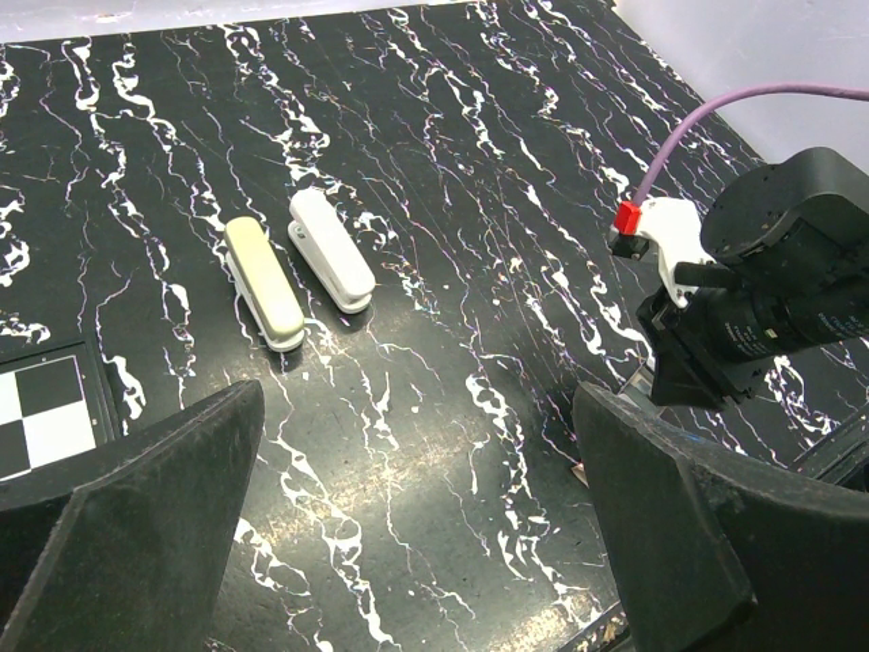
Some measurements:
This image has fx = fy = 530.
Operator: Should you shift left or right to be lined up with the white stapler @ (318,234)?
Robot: Left
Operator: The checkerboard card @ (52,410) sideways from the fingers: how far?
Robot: Left: 24.2 cm
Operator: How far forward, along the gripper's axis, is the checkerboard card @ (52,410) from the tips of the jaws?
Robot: 9.8 cm
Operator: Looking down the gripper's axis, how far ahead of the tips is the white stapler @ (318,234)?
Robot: 25.5 cm
